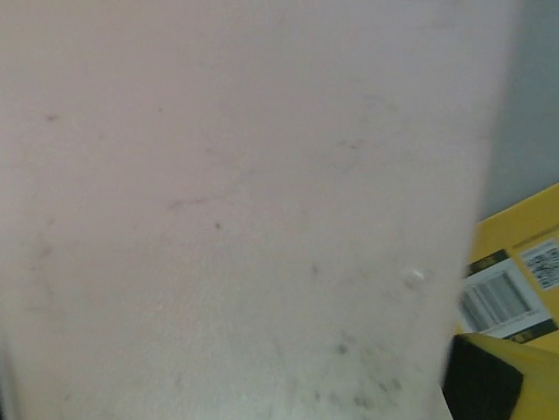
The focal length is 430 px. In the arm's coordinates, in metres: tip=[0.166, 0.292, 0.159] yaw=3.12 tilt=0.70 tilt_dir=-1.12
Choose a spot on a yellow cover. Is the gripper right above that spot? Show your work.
Yellow cover: at (519, 295)
Spot straight below the gripper: (232, 353)
Offset right in the picture ~ 0.085 m
Offset up in the picture ~ 0.005 m
Picture right, in the arm's axes = (cos(yaw), sin(yaw)) = (cos(3.12), sin(3.12)) = (-1.000, 0.022)
Picture up, in the arm's axes = (-sin(yaw), cos(yaw)) = (-0.022, -1.000)
Move = offset right * picture right + offset up * picture up = 0.085 * (-1.000, 0.022) + 0.005 * (-0.022, -1.000) = (-0.085, -0.003) m
Target = tip + move = (0.166, 0.292) + (-0.085, -0.003) = (0.081, 0.289) m
Length of the move = sqrt((-0.085)**2 + (-0.003)**2) = 0.085 m
Lined up (within 0.02 m)? 0.085 >= 0.02, so no
